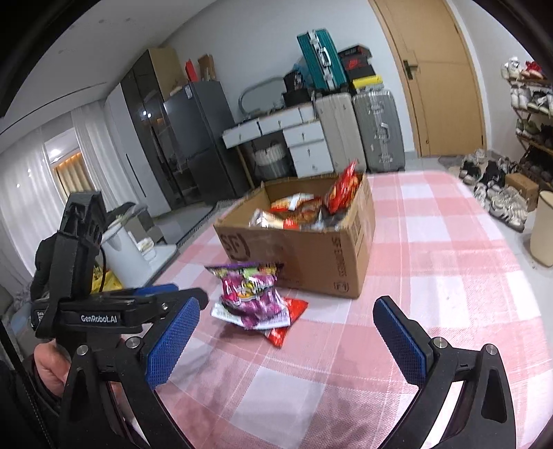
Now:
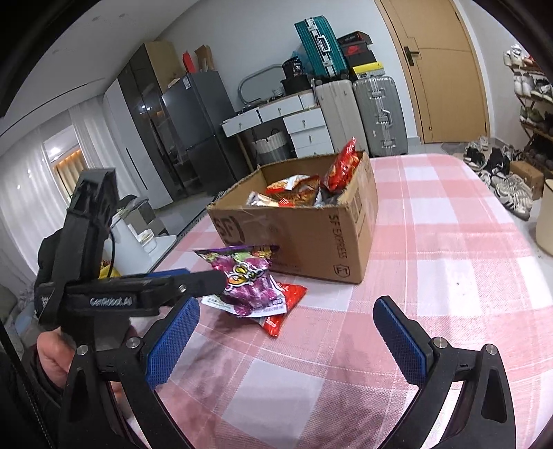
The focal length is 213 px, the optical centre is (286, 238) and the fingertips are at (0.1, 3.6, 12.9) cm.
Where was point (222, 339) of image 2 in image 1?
[228, 349]
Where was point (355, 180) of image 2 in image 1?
[355, 204]
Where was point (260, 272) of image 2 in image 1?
[267, 288]
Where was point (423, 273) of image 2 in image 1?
[416, 289]
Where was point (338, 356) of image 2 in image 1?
[337, 364]
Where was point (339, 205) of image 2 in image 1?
[340, 229]
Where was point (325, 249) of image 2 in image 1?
[326, 267]
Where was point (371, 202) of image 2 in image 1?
[369, 222]
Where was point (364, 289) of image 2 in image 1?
[361, 303]
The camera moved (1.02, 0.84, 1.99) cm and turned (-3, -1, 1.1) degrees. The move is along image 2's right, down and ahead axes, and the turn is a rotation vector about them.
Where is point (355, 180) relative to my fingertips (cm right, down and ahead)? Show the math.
In image 1: (355, 204)
Lens distortion: too large to triangulate
Estimated depth ≈ 21.8 cm
Right of the camera ≈ 7.6 cm
Down from the camera ≈ -6.4 cm
Offset = (right, down, depth) - fingertips = (7.6, -6.4, 21.8) - (0.1, 3.6, 12.9) = (7.5, -10.0, 8.9) cm
Between the fingers? no
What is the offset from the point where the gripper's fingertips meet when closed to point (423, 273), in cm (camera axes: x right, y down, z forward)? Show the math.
In image 1: (416, 289)
Lens distortion: too large to triangulate
Estimated depth ≈ 21.1 cm
Right of the camera ≈ 16.2 cm
Down from the camera ≈ 4.0 cm
Offset = (right, down, depth) - fingertips = (16.2, 4.0, 21.1) - (0.1, 3.6, 12.9) = (16.1, 0.4, 8.2) cm
Between the fingers? no
